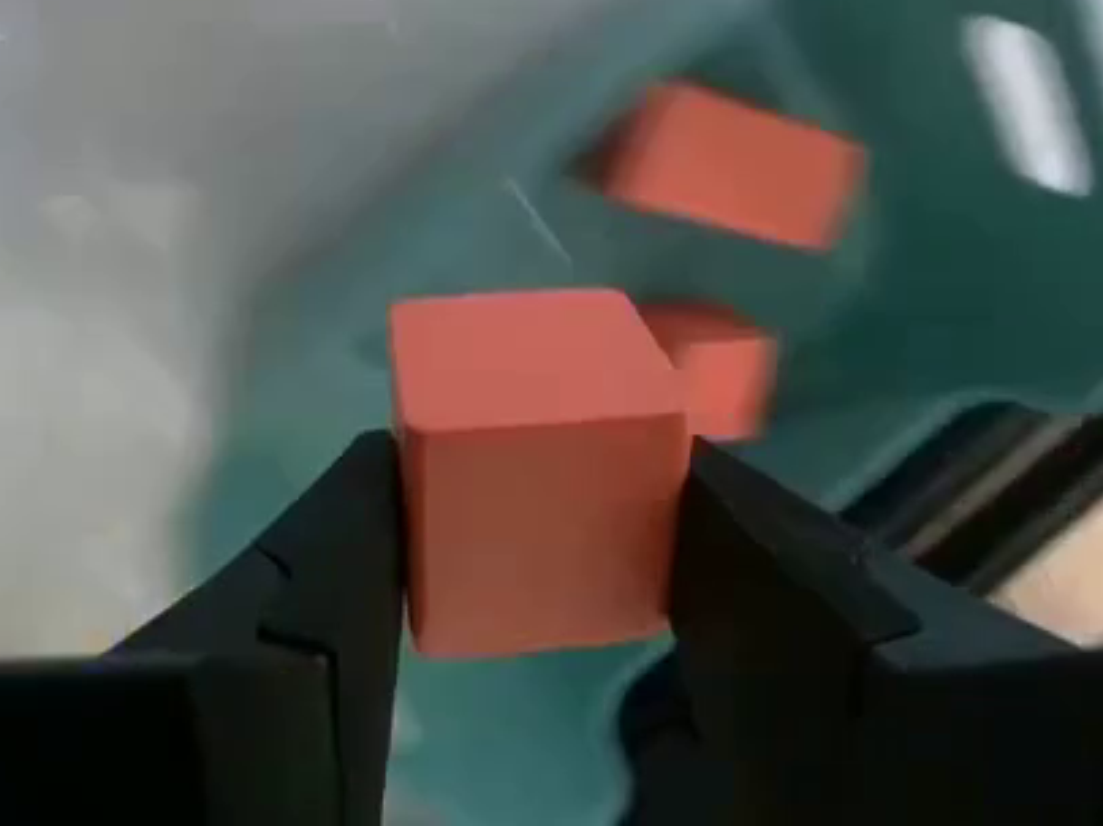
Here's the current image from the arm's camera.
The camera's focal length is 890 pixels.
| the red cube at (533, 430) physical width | 28 mm. |
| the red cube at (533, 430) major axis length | 42 mm. |
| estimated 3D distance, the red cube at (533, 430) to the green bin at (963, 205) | 183 mm. |
